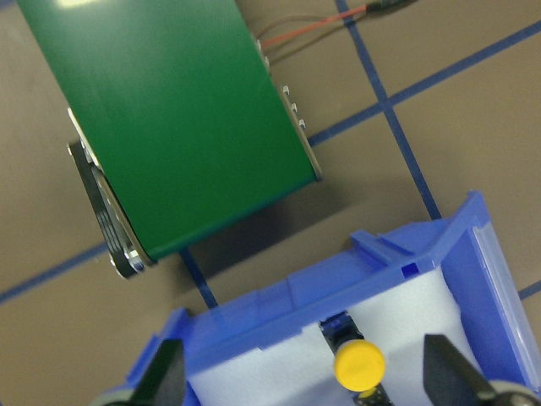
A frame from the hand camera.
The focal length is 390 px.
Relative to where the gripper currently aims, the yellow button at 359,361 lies 5.3 centimetres right and 7.6 centimetres down.
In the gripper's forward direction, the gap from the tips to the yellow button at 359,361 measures 13.1 centimetres.
